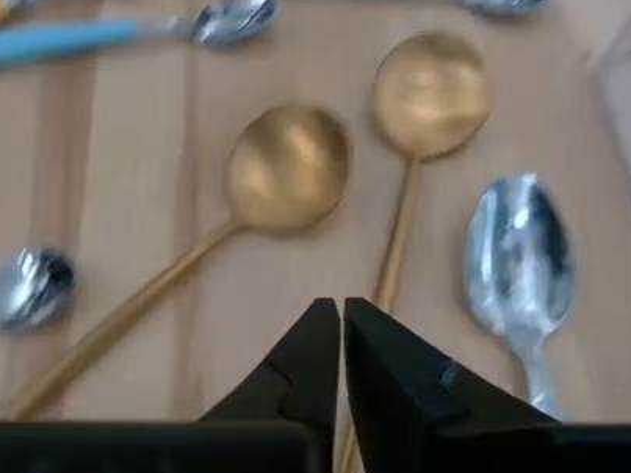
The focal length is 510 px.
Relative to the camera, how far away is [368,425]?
0.284 ft

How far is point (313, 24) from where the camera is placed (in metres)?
0.250

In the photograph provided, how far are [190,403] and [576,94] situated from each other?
0.216 m

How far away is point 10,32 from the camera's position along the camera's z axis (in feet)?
0.752

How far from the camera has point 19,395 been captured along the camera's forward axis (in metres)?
0.173

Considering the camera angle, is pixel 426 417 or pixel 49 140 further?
pixel 49 140

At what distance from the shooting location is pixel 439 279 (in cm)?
19.9

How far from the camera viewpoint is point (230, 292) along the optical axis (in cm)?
19.3

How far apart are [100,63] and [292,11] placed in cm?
9.7

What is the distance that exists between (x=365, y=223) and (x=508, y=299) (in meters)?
0.061

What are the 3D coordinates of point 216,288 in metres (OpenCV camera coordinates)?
(-0.038, 0.020, 0.193)

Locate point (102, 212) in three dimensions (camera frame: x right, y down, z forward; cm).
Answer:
(-8.8, -1.0, 20.4)

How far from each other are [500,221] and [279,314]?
8.9 cm

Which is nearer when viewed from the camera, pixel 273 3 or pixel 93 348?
pixel 93 348

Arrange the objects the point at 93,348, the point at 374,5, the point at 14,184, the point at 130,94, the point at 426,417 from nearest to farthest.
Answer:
the point at 426,417 → the point at 93,348 → the point at 14,184 → the point at 130,94 → the point at 374,5

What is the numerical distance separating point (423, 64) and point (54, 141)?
16.6 cm

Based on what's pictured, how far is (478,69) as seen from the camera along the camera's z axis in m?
0.224

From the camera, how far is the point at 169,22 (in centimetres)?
24.5

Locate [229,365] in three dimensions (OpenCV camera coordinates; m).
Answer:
(-0.031, 0.047, 0.182)

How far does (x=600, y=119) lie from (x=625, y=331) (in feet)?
0.319

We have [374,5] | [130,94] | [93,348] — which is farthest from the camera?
[374,5]

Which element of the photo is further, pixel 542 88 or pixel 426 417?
pixel 542 88

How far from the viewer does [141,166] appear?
21.3cm
